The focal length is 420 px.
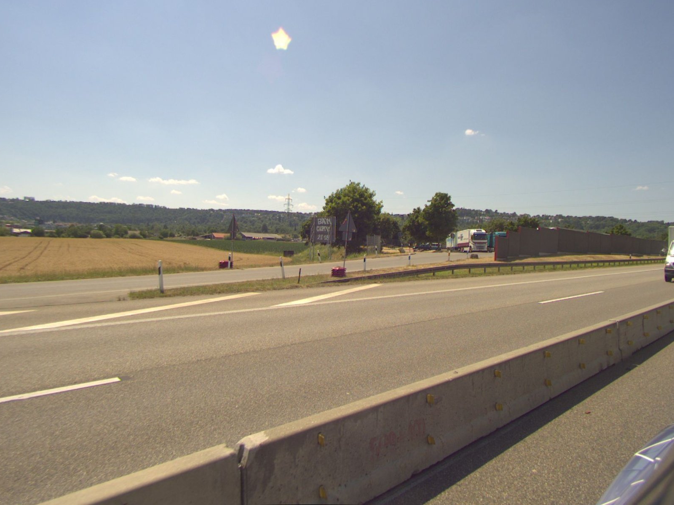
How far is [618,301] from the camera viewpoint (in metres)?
12.8

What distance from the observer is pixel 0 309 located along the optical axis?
388 inches

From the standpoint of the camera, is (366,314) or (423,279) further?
(423,279)

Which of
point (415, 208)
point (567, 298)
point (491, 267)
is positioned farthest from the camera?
point (415, 208)

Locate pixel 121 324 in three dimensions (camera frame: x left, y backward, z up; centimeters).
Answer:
(426, -807, -137)

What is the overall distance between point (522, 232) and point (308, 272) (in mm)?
31954

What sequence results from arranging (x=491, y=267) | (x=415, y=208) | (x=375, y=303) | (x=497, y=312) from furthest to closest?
(x=415, y=208) > (x=491, y=267) > (x=375, y=303) > (x=497, y=312)

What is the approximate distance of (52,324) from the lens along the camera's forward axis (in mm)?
7919

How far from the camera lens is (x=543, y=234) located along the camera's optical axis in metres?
52.0

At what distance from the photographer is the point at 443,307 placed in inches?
436

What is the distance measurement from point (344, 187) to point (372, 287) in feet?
127

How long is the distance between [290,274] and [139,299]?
36.5 ft

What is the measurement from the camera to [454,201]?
65.5 metres

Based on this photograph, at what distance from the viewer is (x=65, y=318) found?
28.0ft

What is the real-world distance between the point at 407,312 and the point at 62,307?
28.3ft

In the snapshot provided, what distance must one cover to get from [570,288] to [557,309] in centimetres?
746

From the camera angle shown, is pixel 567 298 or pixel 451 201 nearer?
pixel 567 298

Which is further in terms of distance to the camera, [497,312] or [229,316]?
[497,312]

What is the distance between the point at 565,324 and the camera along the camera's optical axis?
29.0ft

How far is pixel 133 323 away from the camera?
27.0 feet

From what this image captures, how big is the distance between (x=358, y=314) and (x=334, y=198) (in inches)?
1810

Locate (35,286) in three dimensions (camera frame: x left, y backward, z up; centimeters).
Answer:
(1137, -1514, -122)

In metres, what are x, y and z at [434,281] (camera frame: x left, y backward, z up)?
(-4.65, -20.27, -1.34)
